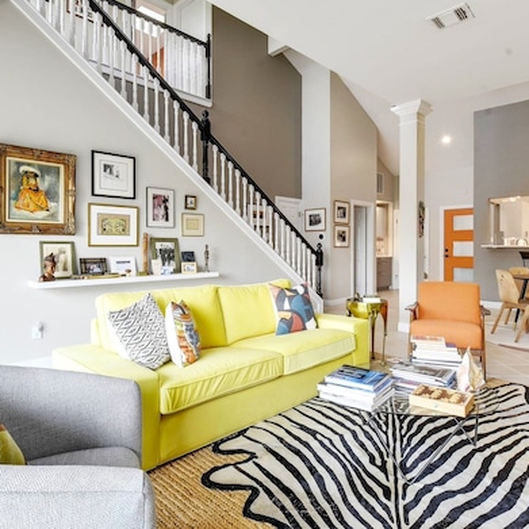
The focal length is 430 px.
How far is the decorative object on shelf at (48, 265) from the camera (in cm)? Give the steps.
Endpoints: (49, 253), (47, 281)
Actual span ≈ 24.0 cm
Span in pixels = √((49 − 47)² + (281 − 253)²) = 28 px
Distance from the camera = focal length × actual span ÷ span in pixels = 430 × 24.0 ÷ 28 = 368.6 cm
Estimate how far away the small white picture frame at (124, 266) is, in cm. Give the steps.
Endpoints: (109, 266), (136, 266)
Actual span ≈ 26.5 cm
Span in pixels = 136 − 109 = 27 px
Distance from the camera = focal length × actual span ÷ span in pixels = 430 × 26.5 ÷ 27 = 422.0 cm
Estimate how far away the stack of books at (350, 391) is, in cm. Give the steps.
Endpoints: (321, 381), (391, 396)
Actual span ≈ 36.3 cm
Span in pixels = √((391 − 321)² + (396 − 381)²) = 72 px
Distance from the camera = focal length × actual span ÷ span in pixels = 430 × 36.3 ÷ 72 = 216.8 cm
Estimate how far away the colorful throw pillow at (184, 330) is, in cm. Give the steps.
Endpoints: (174, 301), (188, 365)
Actual span ≈ 37.8 cm
Span in pixels = √((188 − 174)² + (365 − 301)²) = 66 px
Distance from the camera = focal length × actual span ÷ span in pixels = 430 × 37.8 ÷ 66 = 246.3 cm
